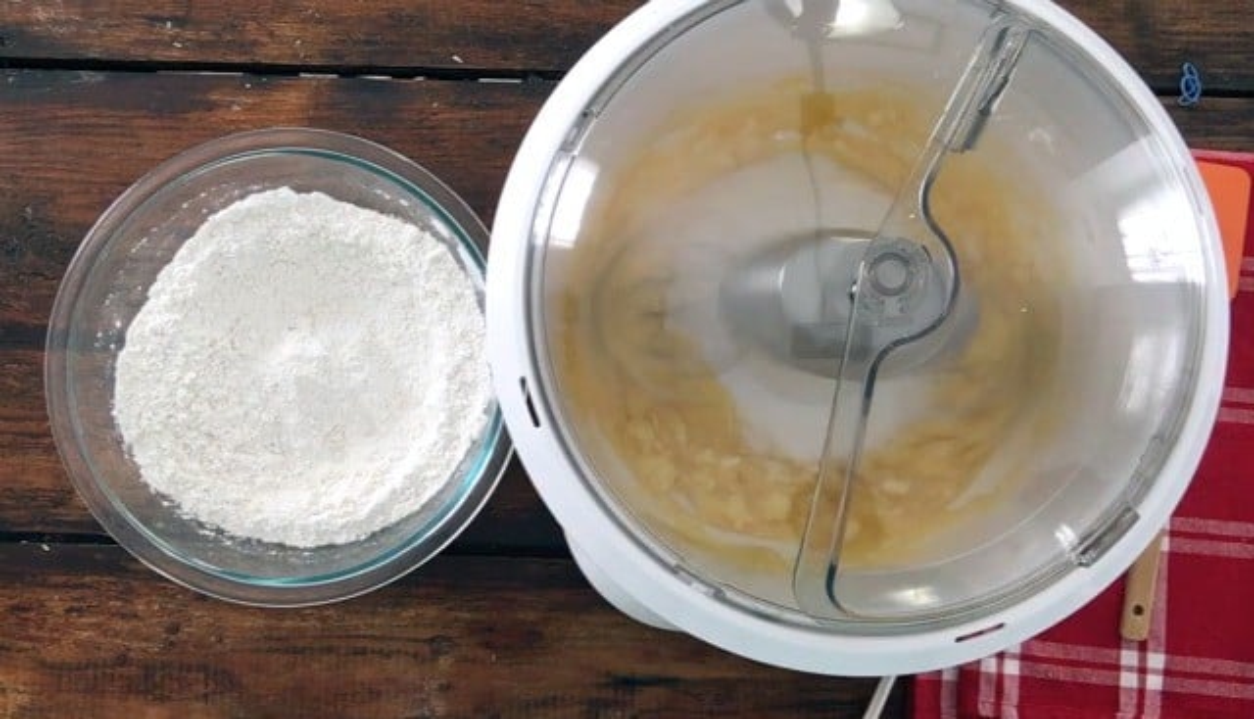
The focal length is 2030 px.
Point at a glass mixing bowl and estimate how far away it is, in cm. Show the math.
Position in the image: (124, 294)
Edges: (234, 138), (249, 600)
Size in pixels = sqrt((249 - 234)^2 + (600 - 138)^2) = 462 px
True size ≈ 23.8 cm
Depth = focal length * true size / size in pixels = 2030 * 23.8 / 462 = 104.6 cm
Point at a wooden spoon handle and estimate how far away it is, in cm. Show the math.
Position in the image: (1141, 592)
Edges: (1129, 639), (1158, 533)
Size in pixels = sqrt((1158 - 1129)^2 + (639 - 533)^2) = 110 px
True size ≈ 5.5 cm
Depth = focal length * true size / size in pixels = 2030 * 5.5 / 110 = 101.5 cm
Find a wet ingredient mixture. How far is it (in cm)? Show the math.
Position in the image: (692, 367)
Edges: (563, 300), (1049, 379)
Size in pixels = sqrt((1049 - 563)^2 + (379 - 300)^2) = 492 px
True size ≈ 20.2 cm
Depth = focal length * true size / size in pixels = 2030 * 20.2 / 492 = 83.3 cm
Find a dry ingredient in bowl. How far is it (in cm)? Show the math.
Position in the image: (302, 373)
Edges: (122, 431), (479, 314)
Size in pixels = sqrt((479 - 122)^2 + (431 - 314)^2) = 376 px
True size ≈ 19.0 cm
Depth = focal length * true size / size in pixels = 2030 * 19.0 / 376 = 102.6 cm
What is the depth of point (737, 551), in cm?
83.5
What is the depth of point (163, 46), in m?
1.06
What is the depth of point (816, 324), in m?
0.83
